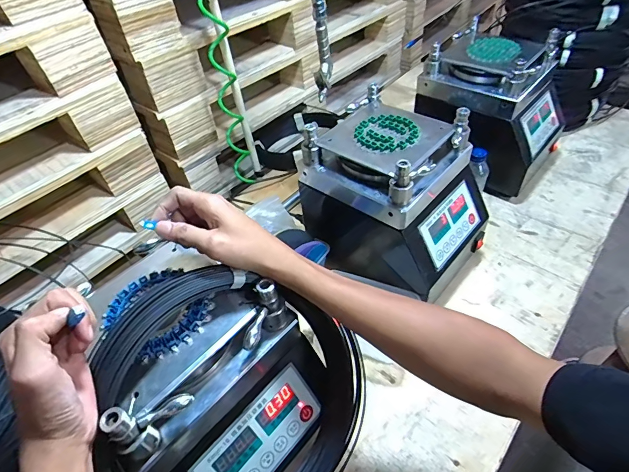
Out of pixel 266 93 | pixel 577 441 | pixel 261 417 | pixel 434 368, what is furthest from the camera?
pixel 266 93

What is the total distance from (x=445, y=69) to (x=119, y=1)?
26.21 inches

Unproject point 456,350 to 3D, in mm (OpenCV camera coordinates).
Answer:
(136, 109, 367)

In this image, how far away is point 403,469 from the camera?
53.7 centimetres

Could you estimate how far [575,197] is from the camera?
0.892 m

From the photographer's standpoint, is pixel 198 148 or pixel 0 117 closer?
pixel 0 117

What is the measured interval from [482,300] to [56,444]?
670 millimetres

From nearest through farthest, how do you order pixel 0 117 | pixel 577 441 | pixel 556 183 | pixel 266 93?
pixel 577 441, pixel 0 117, pixel 556 183, pixel 266 93

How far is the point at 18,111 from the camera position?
0.665 meters

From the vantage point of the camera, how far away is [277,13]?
0.916m

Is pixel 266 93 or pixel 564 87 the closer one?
pixel 564 87

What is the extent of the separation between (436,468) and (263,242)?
1.347 ft

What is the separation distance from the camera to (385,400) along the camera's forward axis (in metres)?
0.605

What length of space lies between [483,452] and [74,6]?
974 millimetres

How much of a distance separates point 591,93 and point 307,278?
1035 millimetres

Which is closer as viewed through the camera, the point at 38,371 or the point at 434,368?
the point at 38,371

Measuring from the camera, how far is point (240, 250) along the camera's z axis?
15.09 inches

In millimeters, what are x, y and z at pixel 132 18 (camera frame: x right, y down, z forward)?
(-347, -416, 731)

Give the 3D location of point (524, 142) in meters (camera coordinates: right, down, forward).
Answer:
(0.444, -0.198, 0.811)

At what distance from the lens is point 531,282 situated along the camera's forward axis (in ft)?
2.422

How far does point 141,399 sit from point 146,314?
0.254 feet

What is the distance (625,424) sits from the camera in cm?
28.3

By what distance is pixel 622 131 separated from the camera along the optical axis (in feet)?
3.487
